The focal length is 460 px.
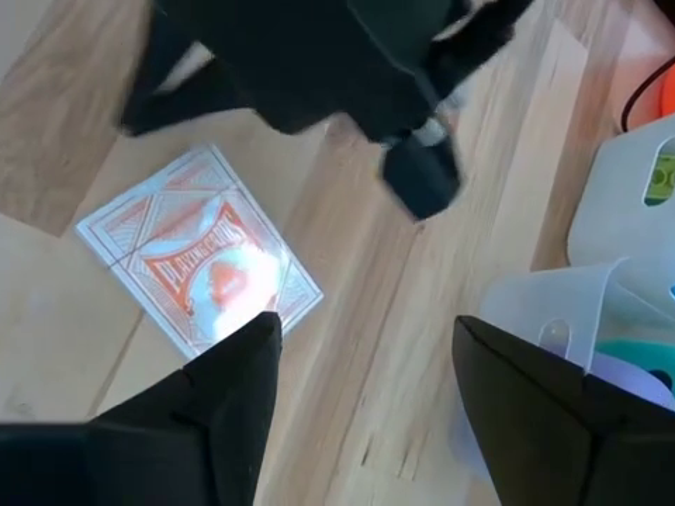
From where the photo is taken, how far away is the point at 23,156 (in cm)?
18.2

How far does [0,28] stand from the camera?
18.1cm

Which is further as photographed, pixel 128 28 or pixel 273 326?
pixel 128 28

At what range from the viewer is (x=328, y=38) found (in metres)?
0.08

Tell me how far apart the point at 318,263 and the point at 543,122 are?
213mm

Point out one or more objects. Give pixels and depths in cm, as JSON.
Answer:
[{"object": "card box", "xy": [198, 264], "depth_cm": 21.4}]

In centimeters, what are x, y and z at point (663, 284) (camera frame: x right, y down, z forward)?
(20.2, 2.0, 28.9)

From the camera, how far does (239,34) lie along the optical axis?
8.6cm

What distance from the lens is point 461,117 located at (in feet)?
0.99

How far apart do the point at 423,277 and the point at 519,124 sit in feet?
0.46

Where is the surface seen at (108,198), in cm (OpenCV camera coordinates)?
(-9.9, -2.4, 19.7)

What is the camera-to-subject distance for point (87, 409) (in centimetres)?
18.8

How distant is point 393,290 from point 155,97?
6.34 inches

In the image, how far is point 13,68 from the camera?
0.598 feet

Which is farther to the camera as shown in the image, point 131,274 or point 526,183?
point 526,183

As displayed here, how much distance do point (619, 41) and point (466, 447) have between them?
35.9 cm

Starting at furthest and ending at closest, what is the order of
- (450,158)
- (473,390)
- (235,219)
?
(235,219) → (450,158) → (473,390)

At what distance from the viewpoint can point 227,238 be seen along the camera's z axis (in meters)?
0.22
